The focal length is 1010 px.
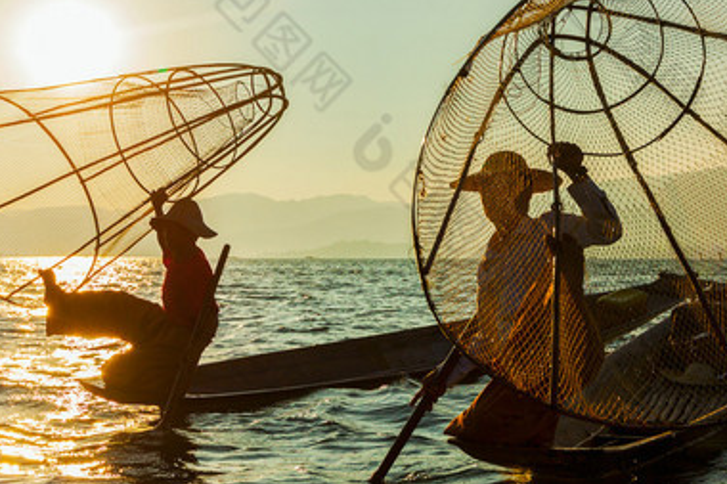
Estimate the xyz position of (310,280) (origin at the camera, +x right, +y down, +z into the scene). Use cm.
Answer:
(-301, 220, 5876)

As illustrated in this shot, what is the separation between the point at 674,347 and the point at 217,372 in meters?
5.38

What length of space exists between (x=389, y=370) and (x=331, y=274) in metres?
63.1

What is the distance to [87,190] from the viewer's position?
933 centimetres

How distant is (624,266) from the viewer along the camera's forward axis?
6571 millimetres

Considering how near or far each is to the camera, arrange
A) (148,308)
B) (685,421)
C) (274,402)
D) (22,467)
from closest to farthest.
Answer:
(685,421), (22,467), (148,308), (274,402)

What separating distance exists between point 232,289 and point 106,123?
33422 millimetres

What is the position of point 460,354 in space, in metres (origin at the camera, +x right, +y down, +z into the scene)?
(0.61, 0.71, 6.32)

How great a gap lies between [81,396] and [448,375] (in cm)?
617

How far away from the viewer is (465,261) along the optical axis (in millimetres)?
6215

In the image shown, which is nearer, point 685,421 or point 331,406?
point 685,421

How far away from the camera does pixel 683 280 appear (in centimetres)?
619

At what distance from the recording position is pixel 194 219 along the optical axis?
8987mm

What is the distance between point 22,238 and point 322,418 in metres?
3.32

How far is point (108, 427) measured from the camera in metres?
9.40

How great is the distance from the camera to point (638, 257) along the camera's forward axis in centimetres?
634

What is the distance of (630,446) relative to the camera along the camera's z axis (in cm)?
579

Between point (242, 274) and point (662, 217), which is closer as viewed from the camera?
point (662, 217)

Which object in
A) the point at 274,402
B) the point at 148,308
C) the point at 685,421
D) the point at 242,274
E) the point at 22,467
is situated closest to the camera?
the point at 685,421

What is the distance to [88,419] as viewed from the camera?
388 inches

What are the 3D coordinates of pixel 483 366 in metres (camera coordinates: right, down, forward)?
(0.67, 0.69, 5.60)

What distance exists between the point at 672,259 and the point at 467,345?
1.43m

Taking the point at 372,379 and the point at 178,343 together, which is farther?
the point at 372,379
